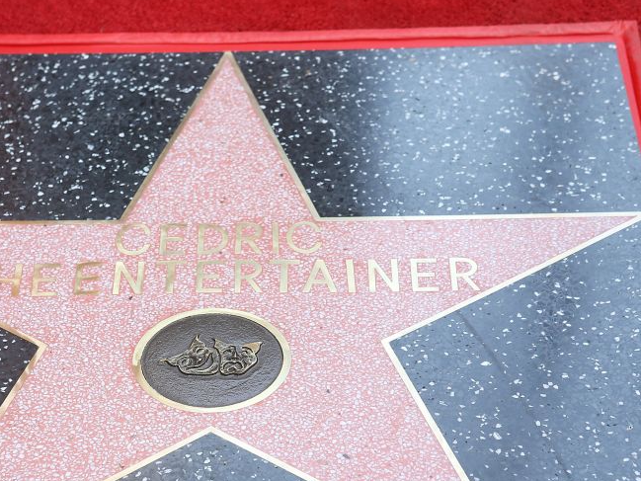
How far off is the pink terrazzo star at [318, 325] from the circular bronze medallion at [210, 360]? I need it in metres. 0.12 m
Longest visible extent of the circular bronze medallion at [210, 360]? I need it in metres. 0.16 m
distance camera the circular bronze medallion at [210, 360]
I need it in metres. 1.65 m
In this picture, how far from the camera is the brass star border at [219, 434]? I need it in metres. 1.59 m
